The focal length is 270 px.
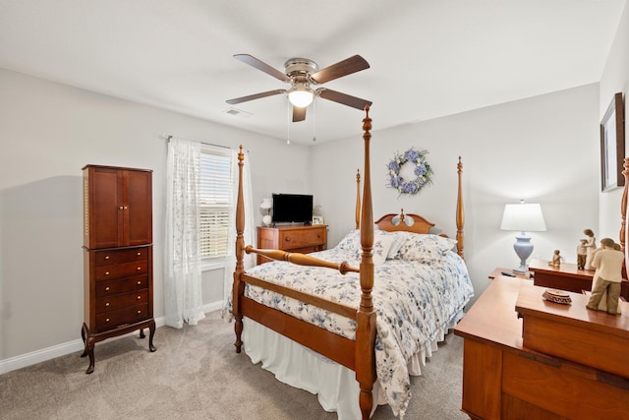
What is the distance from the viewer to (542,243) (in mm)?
2881

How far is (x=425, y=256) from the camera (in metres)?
2.95

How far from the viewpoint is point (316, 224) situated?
4602 millimetres

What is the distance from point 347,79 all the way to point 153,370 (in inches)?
124

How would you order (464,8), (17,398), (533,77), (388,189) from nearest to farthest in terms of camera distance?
(464,8) < (17,398) < (533,77) < (388,189)

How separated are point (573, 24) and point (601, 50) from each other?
594 millimetres

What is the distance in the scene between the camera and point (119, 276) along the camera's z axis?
2.49 meters

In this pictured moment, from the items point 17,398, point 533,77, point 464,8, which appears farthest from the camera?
point 533,77

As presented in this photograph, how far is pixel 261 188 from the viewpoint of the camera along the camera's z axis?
14.4ft

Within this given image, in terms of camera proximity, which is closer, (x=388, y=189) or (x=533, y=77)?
(x=533, y=77)

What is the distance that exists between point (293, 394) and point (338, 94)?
94.3 inches

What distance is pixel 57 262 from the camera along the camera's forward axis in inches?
103

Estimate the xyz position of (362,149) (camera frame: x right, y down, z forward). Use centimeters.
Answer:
(80, -102, 446)

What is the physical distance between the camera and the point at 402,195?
396cm

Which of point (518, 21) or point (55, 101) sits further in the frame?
point (55, 101)

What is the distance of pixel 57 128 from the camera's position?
2.60m

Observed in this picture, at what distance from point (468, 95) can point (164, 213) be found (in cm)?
381

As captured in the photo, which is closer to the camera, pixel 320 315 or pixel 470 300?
pixel 320 315

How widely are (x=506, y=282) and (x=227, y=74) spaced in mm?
2866

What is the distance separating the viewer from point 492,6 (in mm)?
1591

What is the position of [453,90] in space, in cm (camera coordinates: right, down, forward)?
(143, -123, 273)

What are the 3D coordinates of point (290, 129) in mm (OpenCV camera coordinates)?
(-368, -1231, 4066)

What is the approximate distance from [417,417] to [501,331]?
1041 mm
